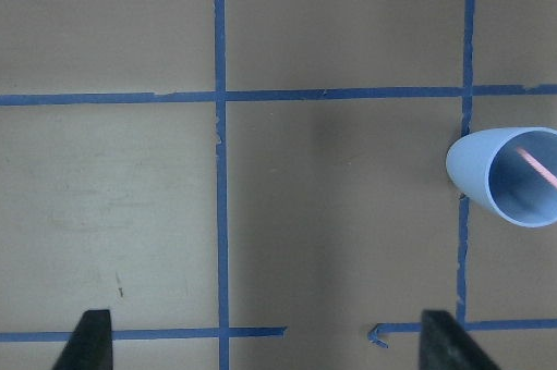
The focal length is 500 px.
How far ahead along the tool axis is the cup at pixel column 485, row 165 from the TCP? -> 0.254 meters.
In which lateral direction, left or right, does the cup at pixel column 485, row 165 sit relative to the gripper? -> Right, as far as I can tell.
